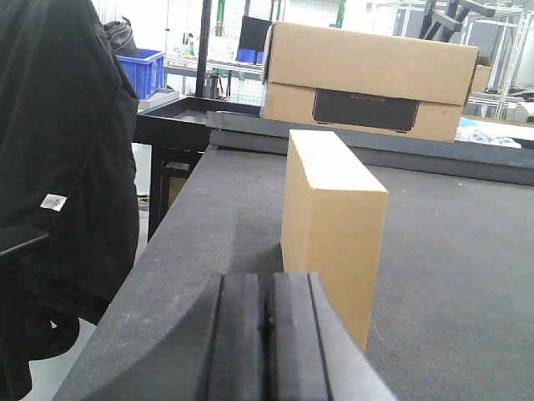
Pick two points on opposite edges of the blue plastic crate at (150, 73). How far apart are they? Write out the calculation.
Actual size ≈ 18.1 cm
Endpoints: (138, 50), (158, 88)
Size in pixels = √((158 - 138)² + (88 - 50)²) = 43 px
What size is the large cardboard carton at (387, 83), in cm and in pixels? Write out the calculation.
Actual size ≈ 47.7 cm
Endpoints: (263, 68), (467, 94)
Size in pixels = √((467 - 263)² + (94 - 68)²) = 206 px
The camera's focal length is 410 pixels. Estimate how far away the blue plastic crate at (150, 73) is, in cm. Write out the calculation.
Depth = focal length · actual size / size in pixels = 410 · 18.1 / 43 = 172.6 cm
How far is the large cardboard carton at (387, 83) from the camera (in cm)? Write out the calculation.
Depth = focal length · actual size / size in pixels = 410 · 47.7 / 206 = 94.9 cm
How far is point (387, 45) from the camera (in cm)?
92.8
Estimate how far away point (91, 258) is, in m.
0.844
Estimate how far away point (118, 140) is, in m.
0.873
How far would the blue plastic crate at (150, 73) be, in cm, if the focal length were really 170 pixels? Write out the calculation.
Depth = focal length · actual size / size in pixels = 170 · 18.1 / 43 = 71.6 cm
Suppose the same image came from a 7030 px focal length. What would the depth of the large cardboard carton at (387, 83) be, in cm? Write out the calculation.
Depth = focal length · actual size / size in pixels = 7030 · 47.7 / 206 = 1627.8 cm
